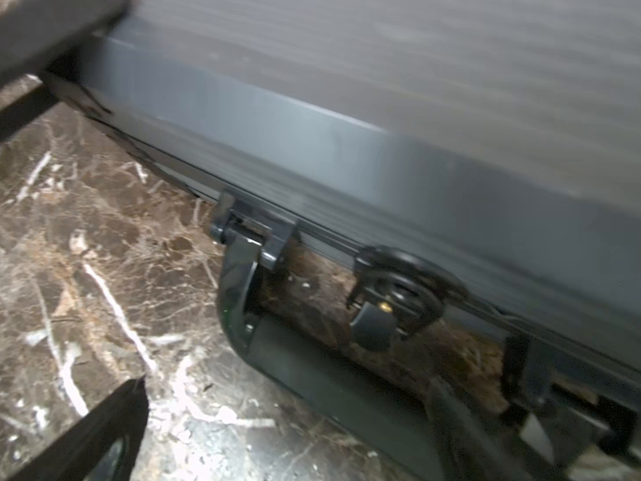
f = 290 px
Query: How far left or right, up or down, and forward or back must the fingertips move to reach the latch at pixel <391, 292>?
Result: 1.3 in right, 1.2 in up and 0.4 in forward
Query: What is the Euclidean distance from the gripper fingertips to the black handle at pixel <323, 375>?
Result: 1.2 in
